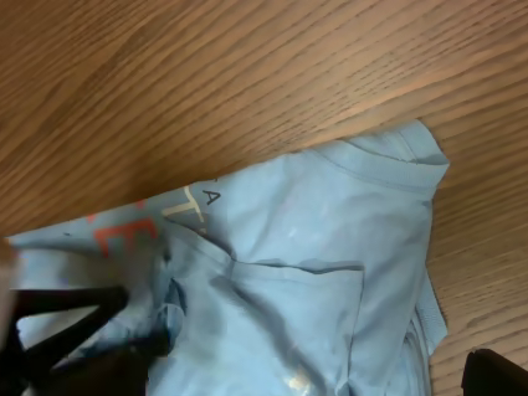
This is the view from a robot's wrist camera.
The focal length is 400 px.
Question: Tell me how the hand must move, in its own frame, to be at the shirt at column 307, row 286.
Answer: Right 2 mm, then down 90 mm, then forward 170 mm.

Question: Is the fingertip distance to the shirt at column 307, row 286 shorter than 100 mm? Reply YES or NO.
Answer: NO.

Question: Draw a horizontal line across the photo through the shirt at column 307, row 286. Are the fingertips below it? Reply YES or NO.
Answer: YES.

